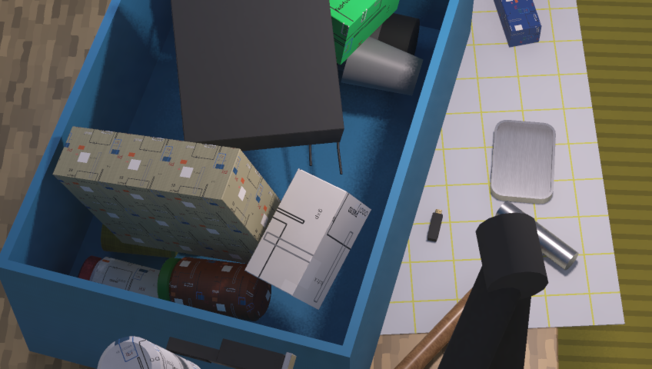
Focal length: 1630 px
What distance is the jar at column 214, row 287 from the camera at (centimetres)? 183 cm
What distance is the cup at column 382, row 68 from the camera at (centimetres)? 202 cm
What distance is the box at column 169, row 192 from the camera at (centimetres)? 175 cm
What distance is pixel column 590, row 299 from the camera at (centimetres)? 198 cm
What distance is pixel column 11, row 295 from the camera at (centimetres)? 182 cm
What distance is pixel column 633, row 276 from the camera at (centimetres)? 303 cm
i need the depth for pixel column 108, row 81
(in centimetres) 197 cm
